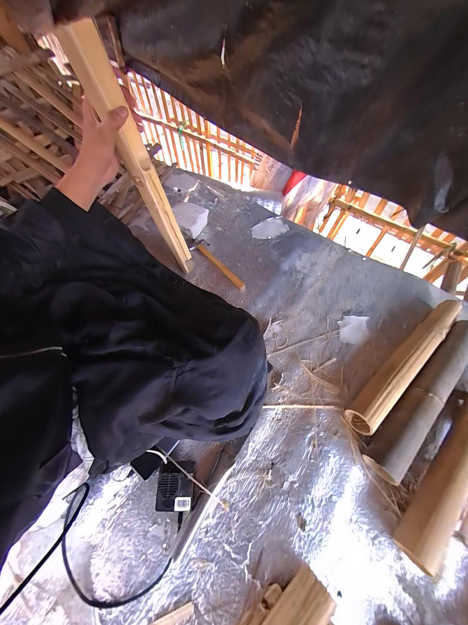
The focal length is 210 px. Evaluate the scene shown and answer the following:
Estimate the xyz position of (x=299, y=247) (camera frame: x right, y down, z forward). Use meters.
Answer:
(0.255, -0.252, 0.814)

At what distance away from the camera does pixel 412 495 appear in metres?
0.459

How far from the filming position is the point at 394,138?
859 mm

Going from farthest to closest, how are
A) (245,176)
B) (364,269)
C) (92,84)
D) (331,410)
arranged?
(245,176)
(364,269)
(331,410)
(92,84)

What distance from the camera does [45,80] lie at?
75.8 cm

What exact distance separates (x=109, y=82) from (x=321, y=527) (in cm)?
90.7

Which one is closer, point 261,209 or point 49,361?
point 49,361

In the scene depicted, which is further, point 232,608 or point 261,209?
point 261,209

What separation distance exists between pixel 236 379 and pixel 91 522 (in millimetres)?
412

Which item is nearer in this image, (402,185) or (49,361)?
(49,361)

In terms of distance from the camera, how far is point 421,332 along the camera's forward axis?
599 millimetres

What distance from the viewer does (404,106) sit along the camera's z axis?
76.0cm

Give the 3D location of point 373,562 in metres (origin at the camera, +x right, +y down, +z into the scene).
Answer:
(0.269, 0.481, 0.405)

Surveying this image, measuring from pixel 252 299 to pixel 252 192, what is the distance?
0.848 meters

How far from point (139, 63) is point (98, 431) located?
200.0 centimetres

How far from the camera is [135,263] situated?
0.572 meters

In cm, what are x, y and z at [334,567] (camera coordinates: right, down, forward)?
(18.7, 47.4, 39.1)

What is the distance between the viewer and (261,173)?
4.382 ft

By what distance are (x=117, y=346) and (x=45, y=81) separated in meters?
1.084

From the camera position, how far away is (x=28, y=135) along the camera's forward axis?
70.9 cm

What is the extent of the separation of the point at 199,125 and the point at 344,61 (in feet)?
2.895

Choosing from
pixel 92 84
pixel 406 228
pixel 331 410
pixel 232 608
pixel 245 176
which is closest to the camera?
pixel 92 84

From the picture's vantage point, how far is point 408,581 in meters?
0.395
